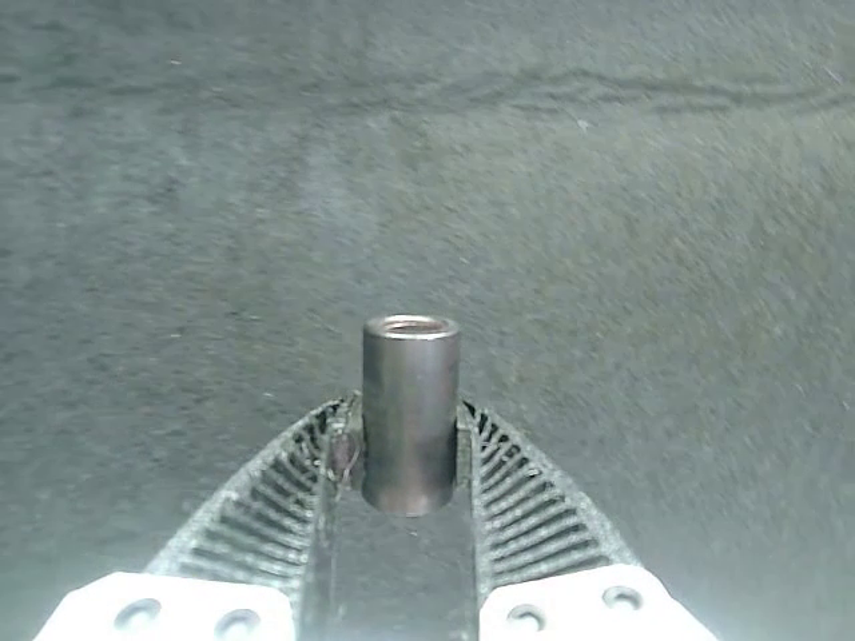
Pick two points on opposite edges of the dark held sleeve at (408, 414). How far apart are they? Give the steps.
Actual size ≈ 1.8 cm
Edges: (364, 414), (455, 416)
Size in the image = √((455 - 364)² + (416 - 414)²) = 91 px
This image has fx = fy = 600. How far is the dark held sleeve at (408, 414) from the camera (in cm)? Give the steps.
Distance = focal length · actual size / size in the image = 600 · 1.8 / 91 = 11.9 cm
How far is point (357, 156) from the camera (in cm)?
17.5
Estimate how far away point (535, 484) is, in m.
0.103
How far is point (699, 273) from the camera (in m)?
0.202
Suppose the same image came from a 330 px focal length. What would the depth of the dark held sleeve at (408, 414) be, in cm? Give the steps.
Distance = focal length · actual size / size in the image = 330 · 1.8 / 91 = 6.5 cm
